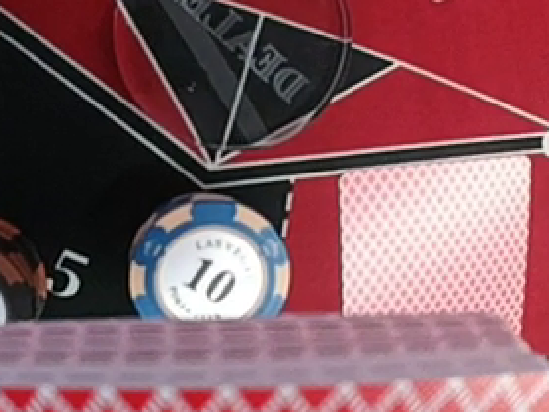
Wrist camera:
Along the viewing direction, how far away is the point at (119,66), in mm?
About 163mm.
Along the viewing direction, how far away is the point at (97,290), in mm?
About 178mm.
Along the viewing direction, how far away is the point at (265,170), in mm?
About 180mm.
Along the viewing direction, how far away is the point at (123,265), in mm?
About 178mm.
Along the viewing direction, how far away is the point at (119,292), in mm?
About 179mm.
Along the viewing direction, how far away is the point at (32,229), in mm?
About 170mm.
